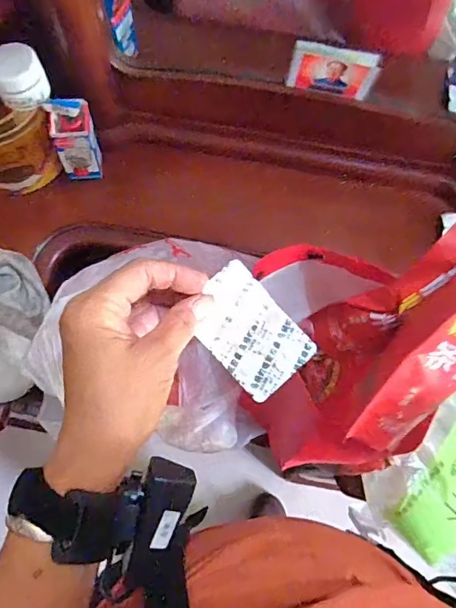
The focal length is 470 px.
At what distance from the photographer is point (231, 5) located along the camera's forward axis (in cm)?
64.4

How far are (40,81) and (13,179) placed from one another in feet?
0.42

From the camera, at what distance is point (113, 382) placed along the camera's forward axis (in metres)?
0.26

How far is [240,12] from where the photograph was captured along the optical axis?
65.0 cm

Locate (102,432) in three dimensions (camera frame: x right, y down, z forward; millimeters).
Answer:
(-68, 69, 252)

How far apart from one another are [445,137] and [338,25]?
0.794 feet

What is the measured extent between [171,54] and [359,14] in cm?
27.3

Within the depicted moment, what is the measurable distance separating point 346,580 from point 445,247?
0.23 m

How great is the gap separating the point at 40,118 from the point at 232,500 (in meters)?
0.54

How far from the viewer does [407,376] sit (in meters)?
0.33

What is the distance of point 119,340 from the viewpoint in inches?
10.39

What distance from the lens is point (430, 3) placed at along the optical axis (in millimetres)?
639

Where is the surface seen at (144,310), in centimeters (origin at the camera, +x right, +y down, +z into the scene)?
(-5.8, 0.5, 32.8)

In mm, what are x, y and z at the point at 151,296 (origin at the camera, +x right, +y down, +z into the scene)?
(-54, -6, 332)

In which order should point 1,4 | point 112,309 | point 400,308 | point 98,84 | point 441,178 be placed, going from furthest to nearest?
point 441,178 > point 98,84 > point 1,4 > point 400,308 > point 112,309

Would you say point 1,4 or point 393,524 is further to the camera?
point 393,524

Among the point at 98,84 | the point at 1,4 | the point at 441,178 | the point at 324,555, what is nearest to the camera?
the point at 324,555

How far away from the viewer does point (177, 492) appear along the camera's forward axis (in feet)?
0.95

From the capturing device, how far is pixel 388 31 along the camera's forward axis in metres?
0.66

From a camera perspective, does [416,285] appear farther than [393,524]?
No

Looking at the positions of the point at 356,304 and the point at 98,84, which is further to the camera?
the point at 98,84

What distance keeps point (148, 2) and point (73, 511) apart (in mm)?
713

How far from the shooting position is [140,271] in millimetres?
286
